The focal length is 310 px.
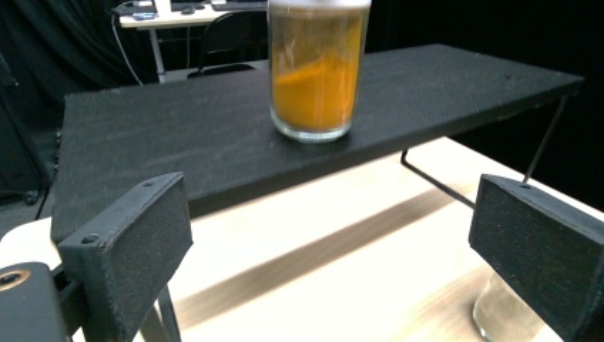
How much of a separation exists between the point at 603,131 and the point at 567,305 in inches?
29.43

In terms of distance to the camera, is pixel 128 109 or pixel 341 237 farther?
pixel 341 237

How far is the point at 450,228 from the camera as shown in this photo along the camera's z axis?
1.334ft

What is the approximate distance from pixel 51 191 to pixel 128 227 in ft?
6.239

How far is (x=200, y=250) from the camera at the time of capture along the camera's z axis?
0.361 m

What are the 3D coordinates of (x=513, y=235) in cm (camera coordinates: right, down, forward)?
(5.5, 1.7, 7.9)

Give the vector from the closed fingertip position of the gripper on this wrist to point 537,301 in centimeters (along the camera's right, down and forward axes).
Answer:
(4.5, 2.4, -4.0)

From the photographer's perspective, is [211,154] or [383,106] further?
[383,106]

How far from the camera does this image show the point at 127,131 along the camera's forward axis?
21.3 cm

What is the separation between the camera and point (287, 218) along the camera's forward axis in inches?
16.26

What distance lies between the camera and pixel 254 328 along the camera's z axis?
0.283 m

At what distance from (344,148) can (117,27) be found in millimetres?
2198

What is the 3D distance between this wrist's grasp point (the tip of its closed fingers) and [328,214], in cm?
31.7

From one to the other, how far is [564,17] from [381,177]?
1.671 ft

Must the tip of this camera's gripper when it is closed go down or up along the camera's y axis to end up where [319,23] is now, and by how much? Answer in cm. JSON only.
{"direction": "up", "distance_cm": 8.5}

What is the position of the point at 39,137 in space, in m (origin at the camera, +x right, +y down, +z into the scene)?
(-1.330, -0.168, 1.558)

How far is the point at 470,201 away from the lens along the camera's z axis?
0.451 meters

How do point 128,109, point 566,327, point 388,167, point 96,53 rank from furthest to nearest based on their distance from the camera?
point 96,53 > point 388,167 > point 128,109 > point 566,327

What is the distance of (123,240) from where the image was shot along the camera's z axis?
6.4cm

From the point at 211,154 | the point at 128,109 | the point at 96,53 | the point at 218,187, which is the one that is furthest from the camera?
the point at 96,53

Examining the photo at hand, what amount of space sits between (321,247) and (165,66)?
2.008 m

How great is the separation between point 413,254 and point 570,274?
32.2 cm

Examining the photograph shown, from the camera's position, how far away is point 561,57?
622 millimetres

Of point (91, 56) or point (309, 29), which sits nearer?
point (309, 29)

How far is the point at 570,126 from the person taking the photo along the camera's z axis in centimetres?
63.5

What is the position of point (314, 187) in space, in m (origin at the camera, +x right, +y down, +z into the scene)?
(0.021, 0.026, 0.477)

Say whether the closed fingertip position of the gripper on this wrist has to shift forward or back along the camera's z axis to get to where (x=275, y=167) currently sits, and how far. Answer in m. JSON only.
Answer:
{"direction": "forward", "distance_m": 0.064}
